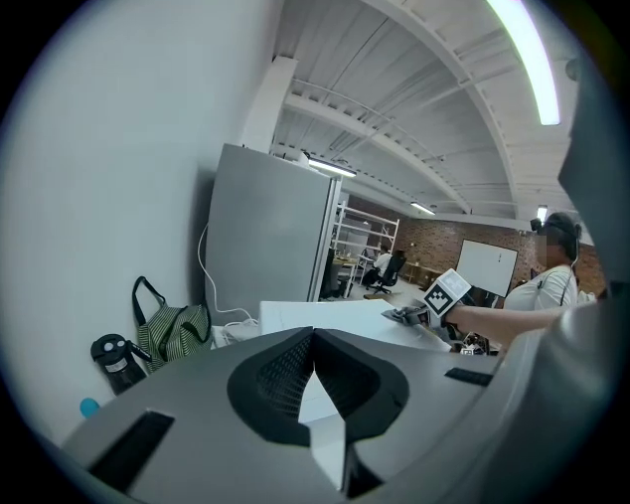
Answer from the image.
Compute the depth of the point at (202, 224) in camera coordinates.
A) 115.5 centimetres
B) 64.1 centimetres
Answer: B)
Report the depth value at the point at (230, 319).
A) 37.3 centimetres
B) 64.5 centimetres
Answer: B)
Estimate depth: the point at (363, 132).
A) 552.6 centimetres
B) 201.8 centimetres
C) 914.5 centimetres
D) 333.9 centimetres
Answer: B)
Work out how far the point at (363, 132) is from the point at (232, 264).
A) 477.5 centimetres
B) 835.2 centimetres
C) 156.1 centimetres
D) 273.0 centimetres
Answer: D)
